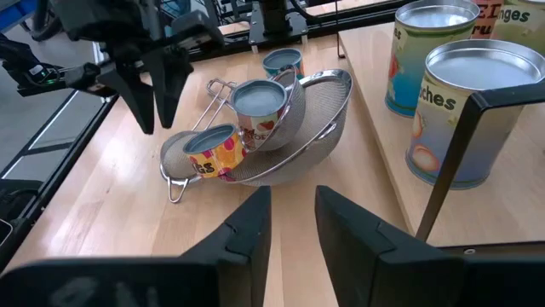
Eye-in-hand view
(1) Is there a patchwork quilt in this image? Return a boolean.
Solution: false
